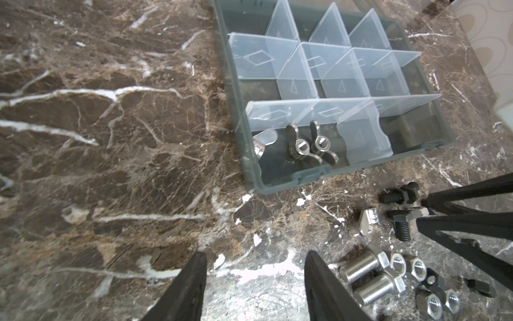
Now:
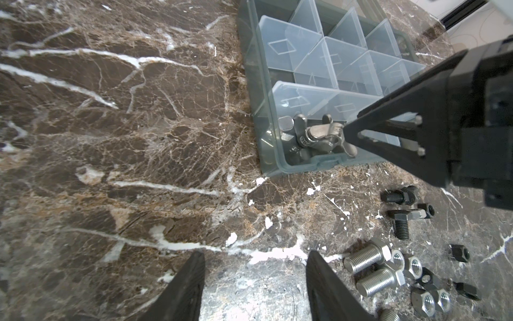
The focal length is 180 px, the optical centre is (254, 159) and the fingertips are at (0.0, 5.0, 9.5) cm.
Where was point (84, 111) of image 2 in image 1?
[66, 153]
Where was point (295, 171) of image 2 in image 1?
[273, 191]
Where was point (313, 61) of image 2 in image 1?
[294, 66]
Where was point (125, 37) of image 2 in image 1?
[100, 71]
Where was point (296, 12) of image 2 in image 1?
[273, 17]
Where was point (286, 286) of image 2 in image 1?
[278, 302]
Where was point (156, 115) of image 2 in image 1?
[136, 145]
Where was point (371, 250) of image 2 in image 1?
[368, 257]
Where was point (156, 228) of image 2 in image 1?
[142, 259]
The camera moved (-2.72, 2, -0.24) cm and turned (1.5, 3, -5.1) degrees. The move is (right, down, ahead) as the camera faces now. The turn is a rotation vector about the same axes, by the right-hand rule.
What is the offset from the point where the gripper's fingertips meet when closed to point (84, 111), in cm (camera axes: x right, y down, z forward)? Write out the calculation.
Same point in image 1: (66, 153)
Lens distortion: small
With the camera's turn undone = (66, 153) rotated by (-1.5, -3, 5.1) degrees = (47, 139)
Shift in x = 47 − 84 = -37 px
Pixels from centre = 47 − 254 = -207 px
Depth = (focal length × move right − pixels from centre × move ahead) / shift = (180 × (-2.72) − (-207) × (-0.24)) / (-37) = (-489.6 − 49.68) / (-37) = -539.28 / (-37) = 14.6 cm
Right of the camera ≈ -13.8 cm
Down from the camera ≈ -3.6 cm
From the fingertips = (right, down, depth) − fingertips = (-13.8, -3.6, 14.6) − (0.0, 5.0, 9.5) = (-13.8, -8.6, 5.1) cm
If I closed now, would that point be between the fingertips? no
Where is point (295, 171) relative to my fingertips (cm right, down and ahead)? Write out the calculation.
Same point in image 1: (273, 191)
Lens distortion: small
With the camera's turn undone = (273, 191) rotated by (-1.5, -3, 5.1) degrees = (260, 197)
Shift in x = 260 − 295 = -35 px
Pixels from centre = 260 − 254 = 6 px
Depth = (focal length × move right − pixels from centre × move ahead) / shift = (180 × (-2.72) − 6 × (-0.24)) / (-35) = (-489.6 − (-1.44)) / (-35) = -488.16 / (-35) = 13.9 cm
Right of the camera = (x − centre x) × depth / focal length = (295 − 254) × 13.9 / 180 = 3.2 cm
Down from the camera = (y − centre y) × depth / focal length = (171 − 159) × 13.9 / 180 = 0.9 cm
From the fingertips = (right, down, depth) − fingertips = (3.2, 0.9, 13.9) − (0.0, 5.0, 9.5) = (3.2, -4.1, 4.4) cm
If I closed now, would that point be between the fingertips? no
